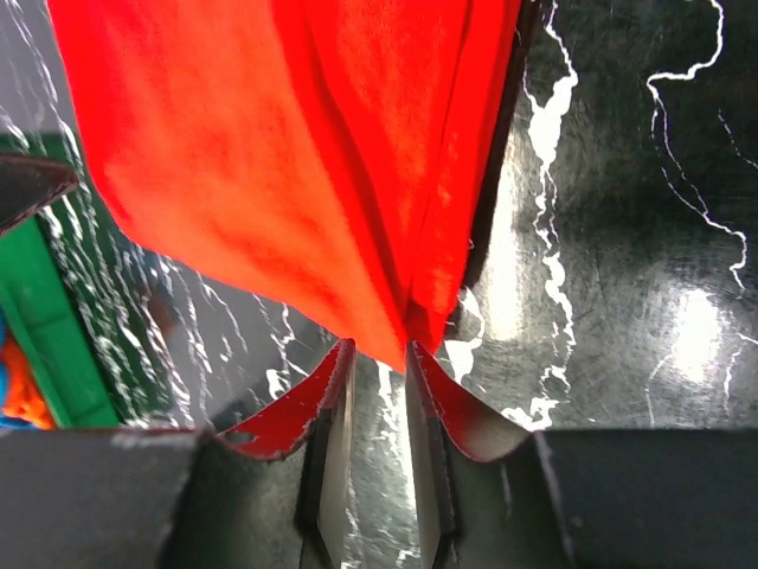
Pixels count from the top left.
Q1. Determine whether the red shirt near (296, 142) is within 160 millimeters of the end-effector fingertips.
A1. Yes.

